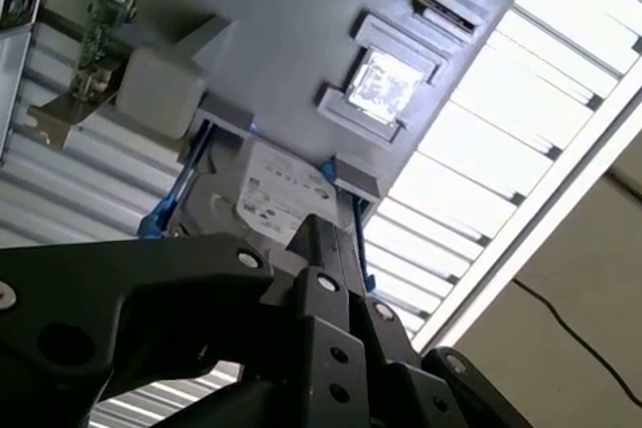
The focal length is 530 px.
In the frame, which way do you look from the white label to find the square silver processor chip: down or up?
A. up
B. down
A.

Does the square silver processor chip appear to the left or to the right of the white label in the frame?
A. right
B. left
A.

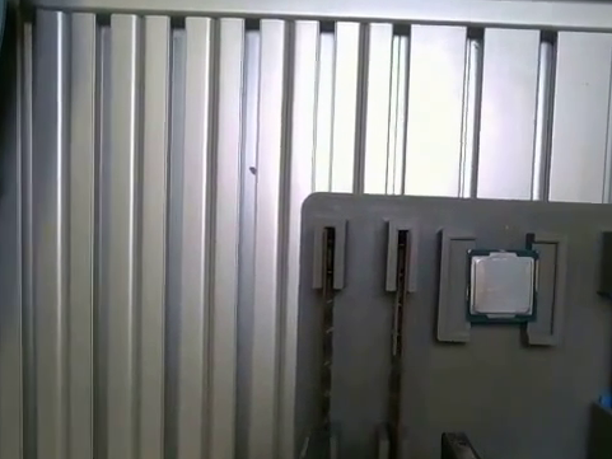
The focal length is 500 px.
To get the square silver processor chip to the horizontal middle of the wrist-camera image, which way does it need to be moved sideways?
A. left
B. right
A.

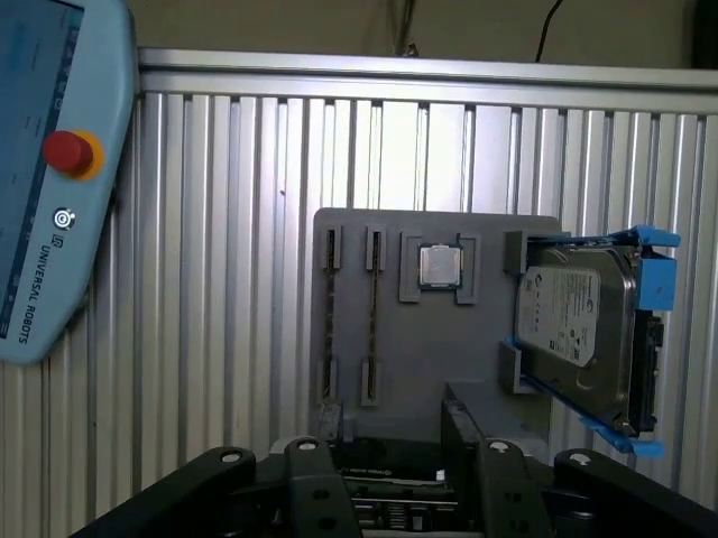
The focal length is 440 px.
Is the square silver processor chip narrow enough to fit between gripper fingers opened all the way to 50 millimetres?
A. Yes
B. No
A.

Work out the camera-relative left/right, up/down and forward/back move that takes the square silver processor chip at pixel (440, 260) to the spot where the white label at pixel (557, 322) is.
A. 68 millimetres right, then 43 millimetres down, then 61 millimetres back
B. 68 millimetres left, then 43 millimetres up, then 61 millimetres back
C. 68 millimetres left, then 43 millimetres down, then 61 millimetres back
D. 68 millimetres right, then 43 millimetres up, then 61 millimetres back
A.

